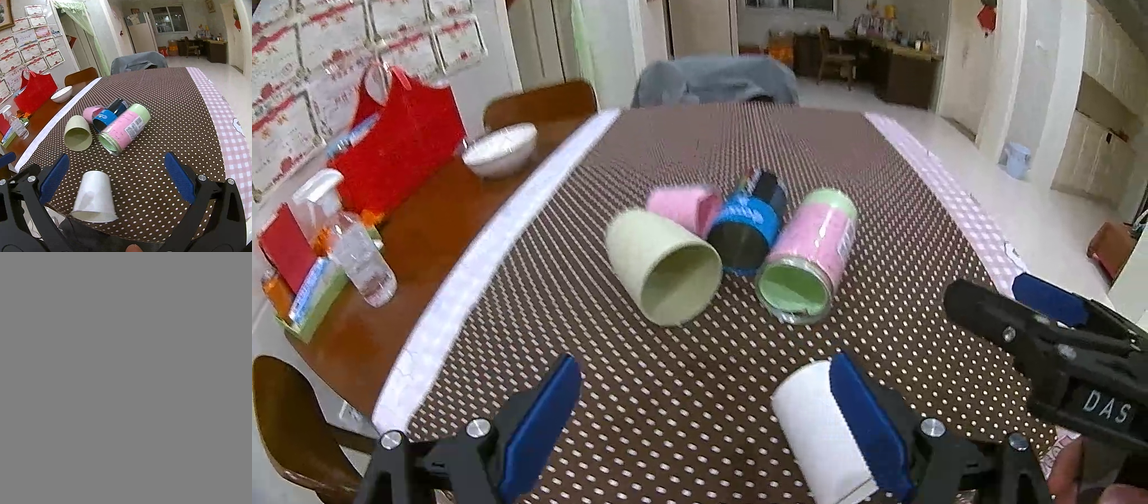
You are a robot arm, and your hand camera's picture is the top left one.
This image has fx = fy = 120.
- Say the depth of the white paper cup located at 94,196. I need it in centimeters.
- 15.8 cm.
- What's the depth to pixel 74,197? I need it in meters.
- 0.213 m.
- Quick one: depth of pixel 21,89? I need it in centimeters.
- 76.0 cm.
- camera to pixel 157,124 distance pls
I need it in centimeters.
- 32.7 cm.
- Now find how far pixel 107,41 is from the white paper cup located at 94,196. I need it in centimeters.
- 253.7 cm.
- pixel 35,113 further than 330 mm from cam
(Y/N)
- Y.
